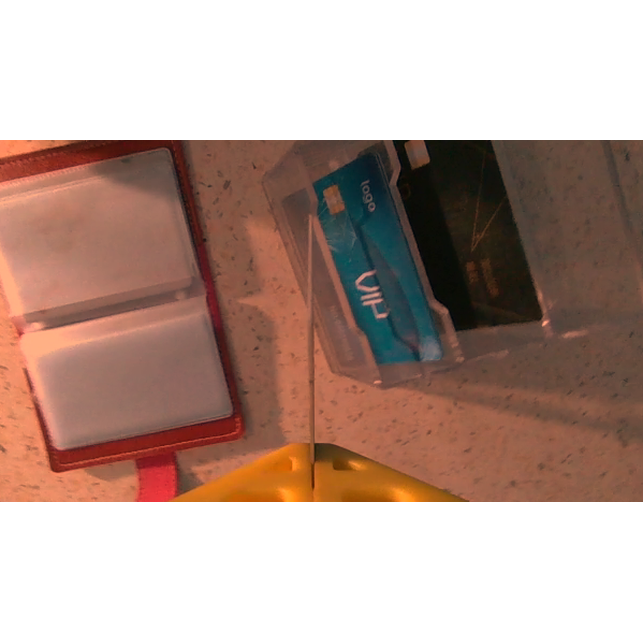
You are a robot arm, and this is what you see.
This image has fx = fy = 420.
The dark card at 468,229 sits 4.3 inches from the gripper's fingertips.
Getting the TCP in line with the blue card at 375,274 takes 1.0 inches right and 0.3 inches up.
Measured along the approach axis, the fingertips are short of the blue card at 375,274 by 3.8 inches.
